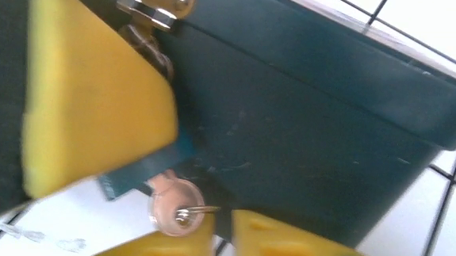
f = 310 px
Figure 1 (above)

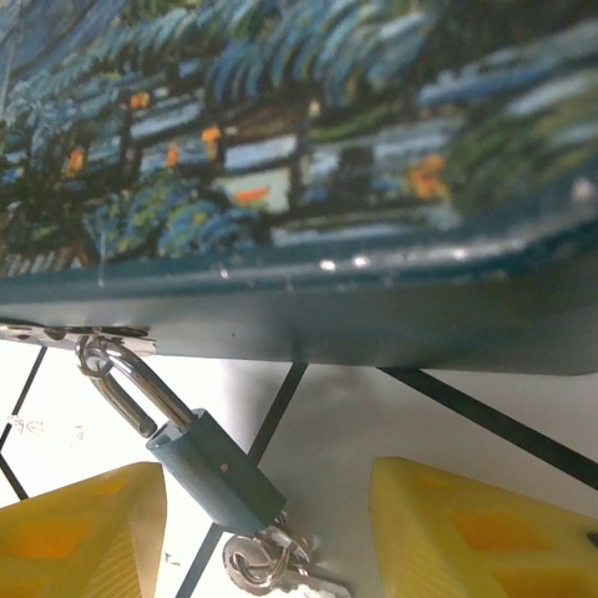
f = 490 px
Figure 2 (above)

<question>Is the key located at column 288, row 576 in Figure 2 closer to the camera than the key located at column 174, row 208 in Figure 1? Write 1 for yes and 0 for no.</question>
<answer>0</answer>
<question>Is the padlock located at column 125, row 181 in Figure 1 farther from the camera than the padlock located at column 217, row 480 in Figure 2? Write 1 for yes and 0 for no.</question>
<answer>0</answer>
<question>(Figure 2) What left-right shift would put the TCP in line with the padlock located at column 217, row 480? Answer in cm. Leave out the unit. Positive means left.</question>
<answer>+0.9</answer>
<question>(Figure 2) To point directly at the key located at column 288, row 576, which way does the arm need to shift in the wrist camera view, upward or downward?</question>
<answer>down</answer>
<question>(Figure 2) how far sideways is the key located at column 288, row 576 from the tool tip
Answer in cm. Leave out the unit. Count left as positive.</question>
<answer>-0.5</answer>
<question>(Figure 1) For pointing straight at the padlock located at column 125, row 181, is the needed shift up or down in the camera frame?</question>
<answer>up</answer>
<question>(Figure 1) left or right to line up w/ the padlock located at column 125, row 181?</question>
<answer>left</answer>
